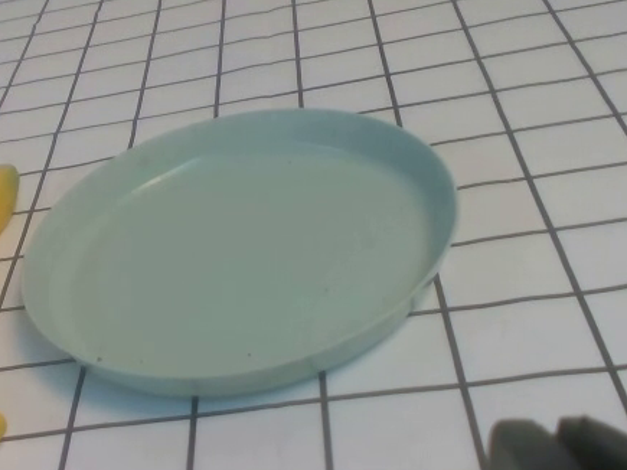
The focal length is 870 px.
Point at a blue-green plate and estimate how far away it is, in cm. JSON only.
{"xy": [244, 250], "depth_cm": 40.8}
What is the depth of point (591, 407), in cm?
30.2
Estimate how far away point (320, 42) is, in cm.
56.9
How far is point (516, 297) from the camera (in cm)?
35.1
